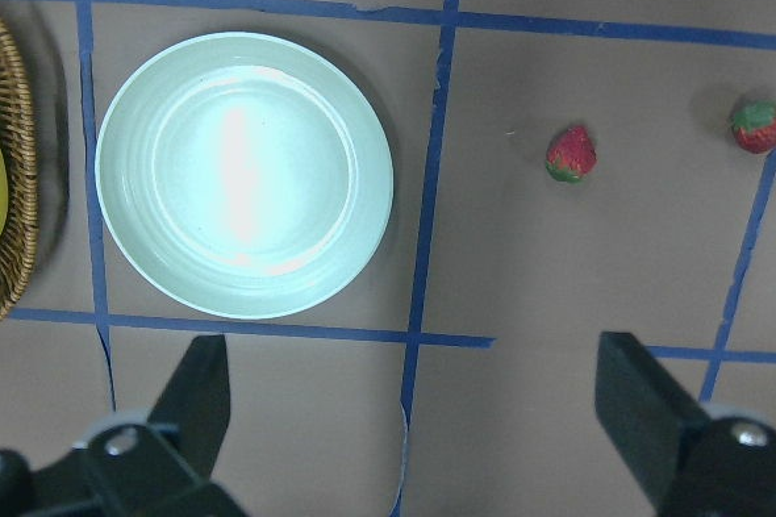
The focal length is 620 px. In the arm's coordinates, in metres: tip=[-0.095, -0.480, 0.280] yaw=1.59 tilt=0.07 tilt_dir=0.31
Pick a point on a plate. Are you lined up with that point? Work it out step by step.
Plate: pixel (243, 158)
Going straight down, the gripper lands at: (383, 151)
Error right in the picture ≈ -0.095 m
Error up in the picture ≈ -0.005 m
Picture right, in the arm's axes = (cos(yaw), sin(yaw)) = (cos(1.59), sin(1.59)) = (-0.019, 1.000)
Picture up, in the arm's axes = (-sin(yaw), cos(yaw)) = (-1.000, -0.019)
Move = error right · picture right + error up · picture up = -0.095 · (-0.019, 1.000) + (-0.005) · (-1.000, -0.019) = (0.007, -0.095) m
Target = tip + move = (-0.095, -0.480) + (0.007, -0.095) = (-0.088, -0.575) m
Distance to move = √(0.007² + (-0.095)²) = 0.095 m
Lined up (within 0.02 m)? 0.095 ≥ 0.02, so no
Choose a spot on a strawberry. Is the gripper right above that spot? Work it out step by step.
Strawberry: pixel (571, 155)
Going straight down, the gripper lands at: (383, 151)
Error right in the picture ≈ 0.123 m
Error up in the picture ≈ -0.005 m
Picture right, in the arm's axes = (cos(yaw), sin(yaw)) = (cos(1.59), sin(1.59)) = (-0.019, 1.000)
Picture up, in the arm's axes = (-sin(yaw), cos(yaw)) = (-1.000, -0.019)
Move = error right · picture right + error up · picture up = 0.123 · (-0.019, 1.000) + (-0.005) · (-1.000, -0.019) = (0.003, 0.123) m
Target = tip + move = (-0.095, -0.480) + (0.003, 0.123) = (-0.092, -0.357) m
Distance to move = √(0.003² + 0.123²) = 0.123 m
Lined up (within 0.02 m)? 0.123 ≥ 0.02, so no
